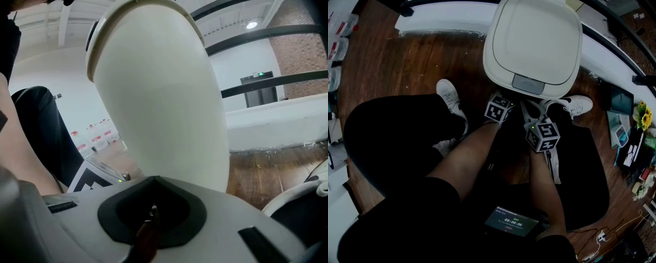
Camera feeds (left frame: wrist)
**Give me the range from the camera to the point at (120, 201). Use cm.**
5.5 centimetres.

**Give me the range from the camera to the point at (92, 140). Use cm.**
170.2 centimetres.

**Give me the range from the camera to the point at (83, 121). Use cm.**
161.2 centimetres.

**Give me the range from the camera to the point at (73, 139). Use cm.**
142.0 centimetres.

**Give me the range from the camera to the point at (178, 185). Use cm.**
8.3 centimetres.

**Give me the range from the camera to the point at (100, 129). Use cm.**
187.2 centimetres.

